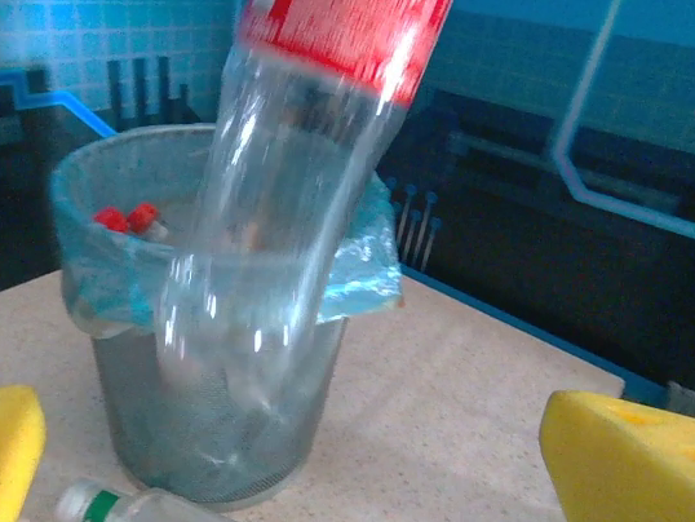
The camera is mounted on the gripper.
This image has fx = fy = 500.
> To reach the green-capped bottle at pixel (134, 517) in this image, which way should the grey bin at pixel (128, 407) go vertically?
Down
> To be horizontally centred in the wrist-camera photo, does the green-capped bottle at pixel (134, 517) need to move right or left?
Right
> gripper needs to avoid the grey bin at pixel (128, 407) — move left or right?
Right
